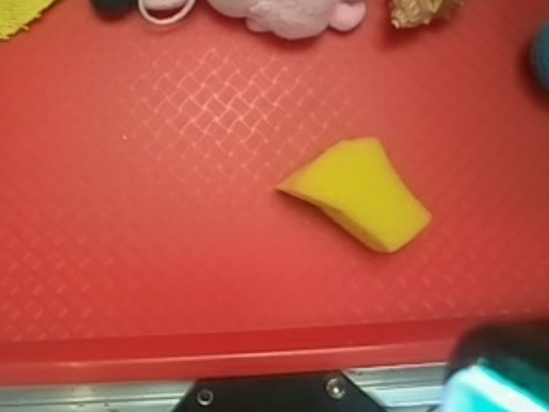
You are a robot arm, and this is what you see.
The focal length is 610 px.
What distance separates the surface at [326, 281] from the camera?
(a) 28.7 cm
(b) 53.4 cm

(a) 28.7 cm

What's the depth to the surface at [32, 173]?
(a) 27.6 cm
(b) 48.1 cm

(a) 27.6 cm

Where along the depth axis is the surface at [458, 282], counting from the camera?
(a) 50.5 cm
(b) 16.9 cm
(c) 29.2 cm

(c) 29.2 cm

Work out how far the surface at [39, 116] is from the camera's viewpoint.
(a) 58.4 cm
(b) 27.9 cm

(b) 27.9 cm

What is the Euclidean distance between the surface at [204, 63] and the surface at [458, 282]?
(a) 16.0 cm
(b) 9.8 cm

(a) 16.0 cm

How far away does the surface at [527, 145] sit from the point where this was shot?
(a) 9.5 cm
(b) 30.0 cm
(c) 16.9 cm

(b) 30.0 cm

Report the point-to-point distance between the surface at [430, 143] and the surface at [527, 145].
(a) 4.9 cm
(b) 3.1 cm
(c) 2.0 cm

(a) 4.9 cm

